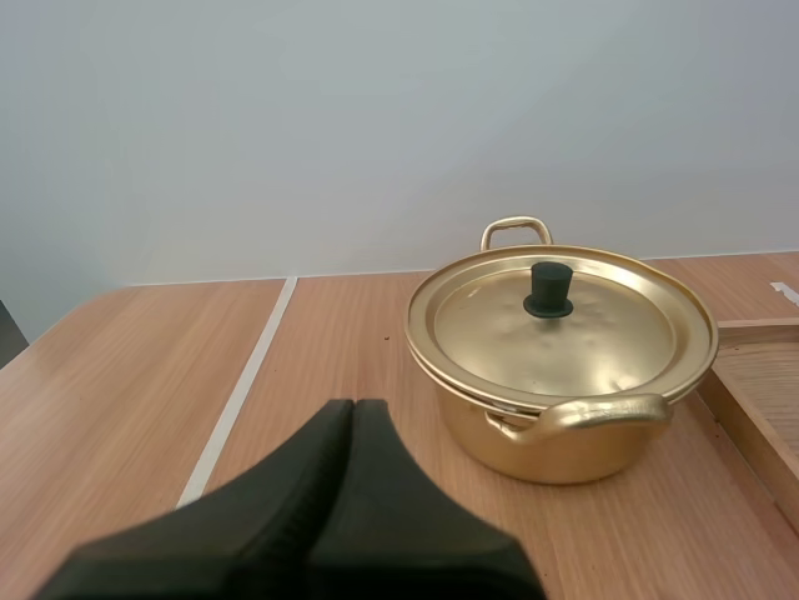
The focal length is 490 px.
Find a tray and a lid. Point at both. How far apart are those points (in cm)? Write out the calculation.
Tray: at (750, 390), depth ≈ 30.3 cm
Lid: at (531, 328), depth ≈ 26.5 cm
Gap across the image ≈ 15.5 cm
Depth gap = 30.3 - 26.5 = 3.8 cm
Distance = √(gap across the image² + depth gap²) = √(15.5² + 3.8²) = 16.0 cm
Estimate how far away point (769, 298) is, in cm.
40.7
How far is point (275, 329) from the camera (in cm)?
42.5
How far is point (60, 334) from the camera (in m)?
0.444
